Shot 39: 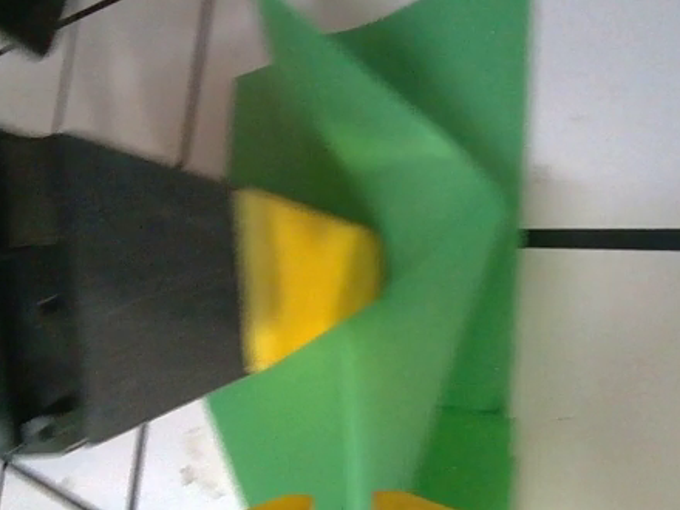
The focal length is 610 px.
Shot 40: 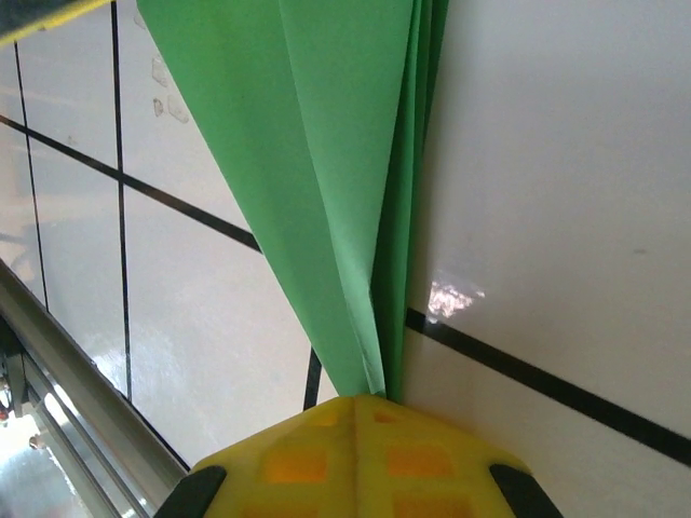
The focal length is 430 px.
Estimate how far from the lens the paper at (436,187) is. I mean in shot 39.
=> Around 13.8 cm
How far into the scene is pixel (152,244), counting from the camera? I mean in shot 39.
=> Around 11.0 cm
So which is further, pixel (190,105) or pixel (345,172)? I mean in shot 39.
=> Pixel (190,105)
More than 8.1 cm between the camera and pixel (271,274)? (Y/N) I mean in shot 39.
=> Y
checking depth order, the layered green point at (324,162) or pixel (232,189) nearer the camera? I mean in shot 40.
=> The layered green point at (324,162)
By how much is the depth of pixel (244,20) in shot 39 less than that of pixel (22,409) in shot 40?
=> 12.0 cm
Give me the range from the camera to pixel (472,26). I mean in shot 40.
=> Around 6.5 cm
